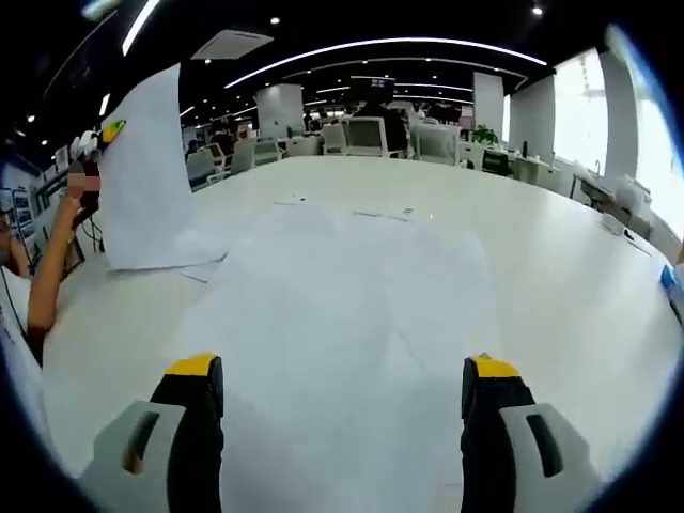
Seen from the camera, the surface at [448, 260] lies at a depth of 227 millimetres.
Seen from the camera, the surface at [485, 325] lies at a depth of 149 millimetres.
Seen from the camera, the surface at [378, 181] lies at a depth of 514 millimetres.
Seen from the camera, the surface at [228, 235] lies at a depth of 310 millimetres.
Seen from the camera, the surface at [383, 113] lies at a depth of 1684 millimetres.
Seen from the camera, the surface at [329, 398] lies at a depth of 116 millimetres.
